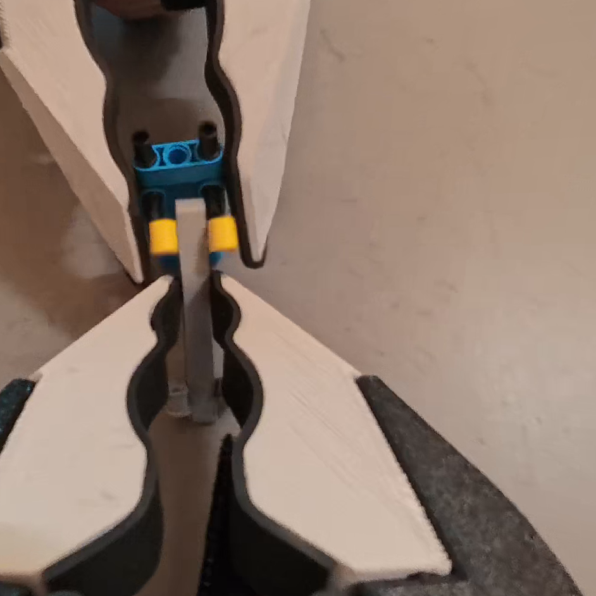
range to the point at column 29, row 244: 18 cm
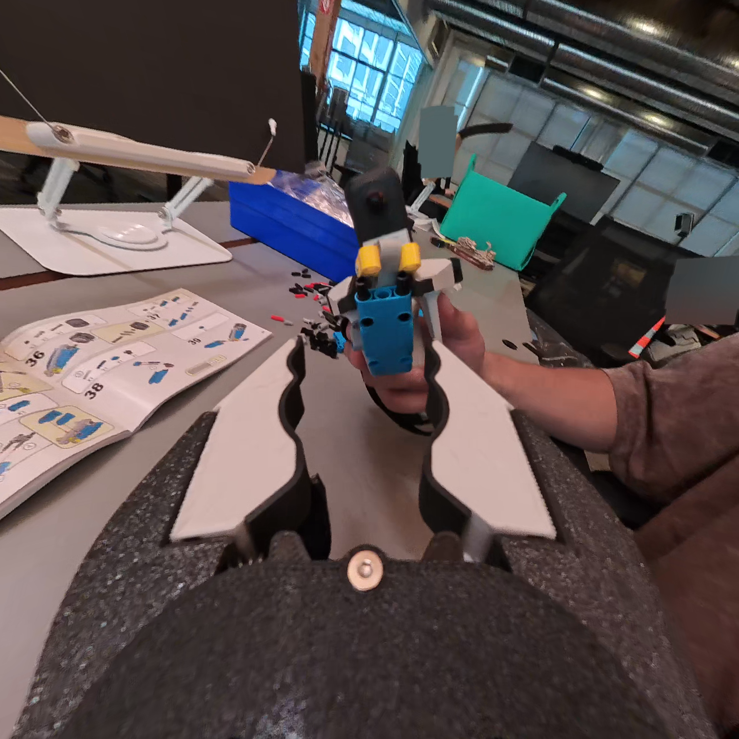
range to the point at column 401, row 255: 11 cm
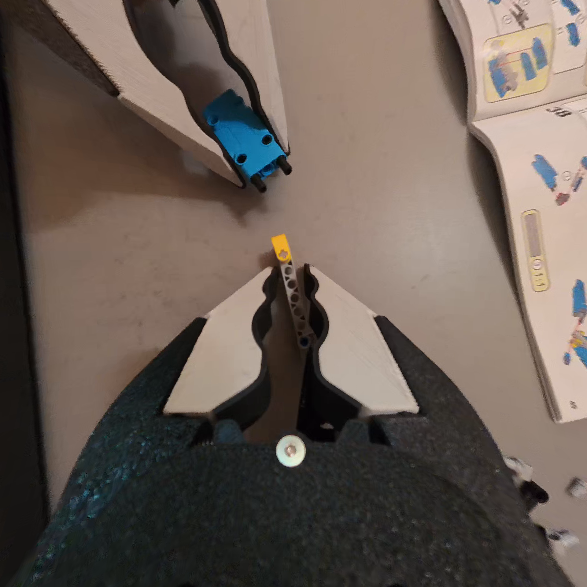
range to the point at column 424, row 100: 16 cm
